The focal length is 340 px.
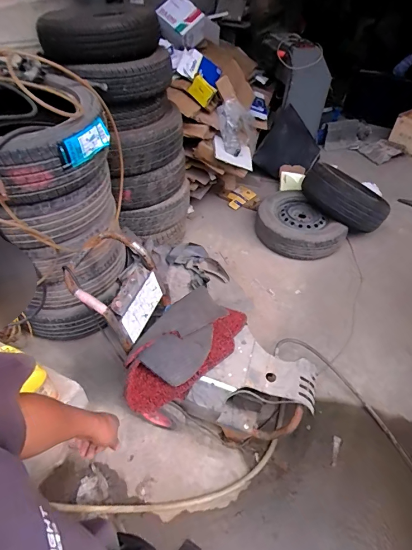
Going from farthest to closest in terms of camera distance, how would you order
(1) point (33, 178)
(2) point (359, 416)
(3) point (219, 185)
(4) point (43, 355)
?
(3) point (219, 185), (4) point (43, 355), (2) point (359, 416), (1) point (33, 178)

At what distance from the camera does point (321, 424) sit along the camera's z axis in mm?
1555

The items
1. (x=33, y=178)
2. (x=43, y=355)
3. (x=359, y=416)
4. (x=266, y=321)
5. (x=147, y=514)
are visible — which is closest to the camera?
(x=33, y=178)

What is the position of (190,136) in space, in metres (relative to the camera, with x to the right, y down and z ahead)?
(-0.094, -0.820, 2.047)

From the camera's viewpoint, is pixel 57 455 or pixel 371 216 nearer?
pixel 57 455

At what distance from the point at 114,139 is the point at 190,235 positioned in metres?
0.913

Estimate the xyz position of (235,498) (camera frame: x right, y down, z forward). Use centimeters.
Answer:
(12.0, 89.5, 138.0)

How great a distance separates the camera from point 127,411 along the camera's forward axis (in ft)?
5.294

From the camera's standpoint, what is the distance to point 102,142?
1213 millimetres

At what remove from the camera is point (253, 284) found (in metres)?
2.121

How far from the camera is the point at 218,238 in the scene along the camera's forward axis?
2323 mm

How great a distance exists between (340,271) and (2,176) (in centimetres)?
190.7

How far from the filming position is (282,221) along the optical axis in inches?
90.45

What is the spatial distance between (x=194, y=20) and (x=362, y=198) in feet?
4.846

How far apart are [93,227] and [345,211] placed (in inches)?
62.07

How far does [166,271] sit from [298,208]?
3.442 ft

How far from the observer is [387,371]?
178.1 centimetres

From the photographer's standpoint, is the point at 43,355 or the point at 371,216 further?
the point at 371,216

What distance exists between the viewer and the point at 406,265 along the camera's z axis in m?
2.282

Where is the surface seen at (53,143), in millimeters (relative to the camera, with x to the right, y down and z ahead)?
(-484, -417, 1093)

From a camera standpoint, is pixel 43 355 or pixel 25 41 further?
pixel 43 355

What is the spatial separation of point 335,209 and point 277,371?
130.8 centimetres

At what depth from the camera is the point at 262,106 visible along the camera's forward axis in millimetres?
2435
